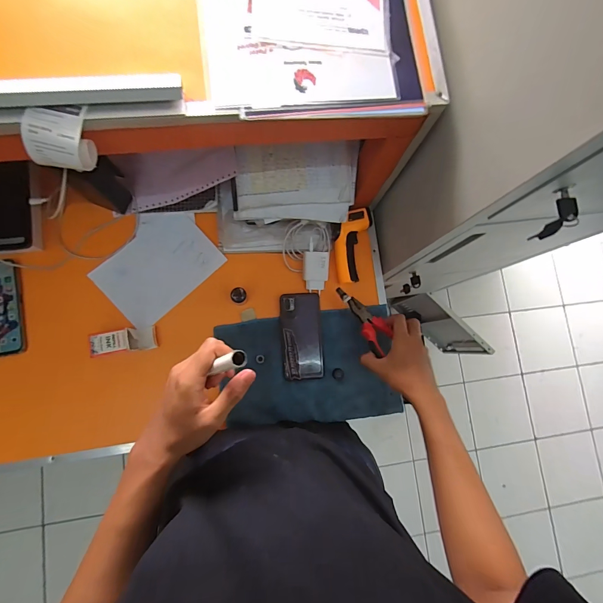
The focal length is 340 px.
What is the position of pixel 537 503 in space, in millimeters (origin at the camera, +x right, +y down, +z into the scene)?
(1044, 898, 1488)

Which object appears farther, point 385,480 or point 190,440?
point 385,480

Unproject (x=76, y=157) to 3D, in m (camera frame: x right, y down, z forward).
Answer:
(-0.240, -0.153, 0.364)

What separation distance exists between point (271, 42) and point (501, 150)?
0.291 meters

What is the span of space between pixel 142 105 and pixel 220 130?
0.739 feet

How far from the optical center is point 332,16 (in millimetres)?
405

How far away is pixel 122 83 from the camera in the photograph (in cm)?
34.4

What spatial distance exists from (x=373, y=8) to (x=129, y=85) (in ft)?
0.982

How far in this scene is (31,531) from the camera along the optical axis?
4.219 ft

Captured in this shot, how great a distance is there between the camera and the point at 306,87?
1.277 feet

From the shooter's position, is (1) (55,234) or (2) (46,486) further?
(2) (46,486)

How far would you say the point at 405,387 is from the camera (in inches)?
20.03

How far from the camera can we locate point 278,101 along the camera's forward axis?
379 mm

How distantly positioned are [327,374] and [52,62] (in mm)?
1061

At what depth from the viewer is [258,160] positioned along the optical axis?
0.572m

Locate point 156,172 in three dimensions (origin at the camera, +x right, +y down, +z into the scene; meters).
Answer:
(-0.268, -0.237, 0.628)

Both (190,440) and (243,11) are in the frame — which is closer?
(190,440)

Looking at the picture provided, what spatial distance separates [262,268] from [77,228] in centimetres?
35.7

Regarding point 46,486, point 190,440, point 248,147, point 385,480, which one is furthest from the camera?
point 46,486

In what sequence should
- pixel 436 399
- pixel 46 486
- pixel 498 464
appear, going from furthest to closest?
pixel 498 464, pixel 46 486, pixel 436 399

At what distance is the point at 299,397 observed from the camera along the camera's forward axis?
0.624 m

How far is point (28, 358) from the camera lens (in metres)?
0.702

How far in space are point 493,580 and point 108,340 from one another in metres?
0.637
